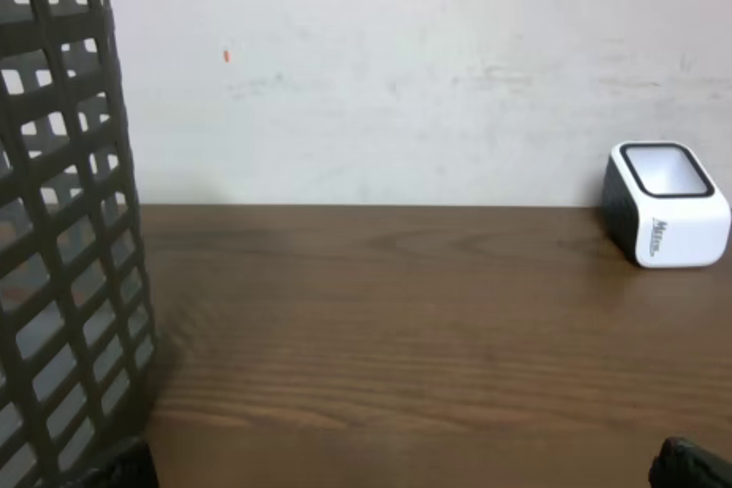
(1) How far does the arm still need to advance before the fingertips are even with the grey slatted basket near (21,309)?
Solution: Looks like 3.9 inches.
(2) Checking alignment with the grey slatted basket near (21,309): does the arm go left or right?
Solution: left
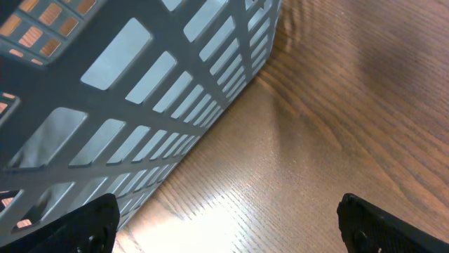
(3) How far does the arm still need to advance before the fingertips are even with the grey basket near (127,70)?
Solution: Looks like 0.4 inches.
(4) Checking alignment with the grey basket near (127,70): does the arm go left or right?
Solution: left
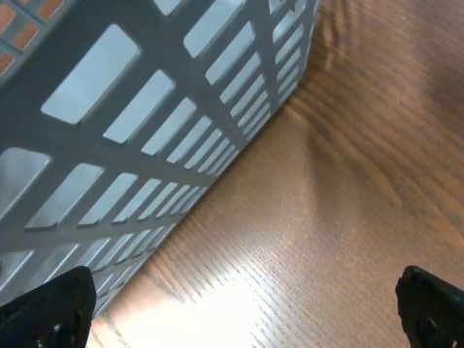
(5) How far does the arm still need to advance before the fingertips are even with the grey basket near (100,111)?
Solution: Looks like 0.4 inches.
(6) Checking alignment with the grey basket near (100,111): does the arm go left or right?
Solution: left
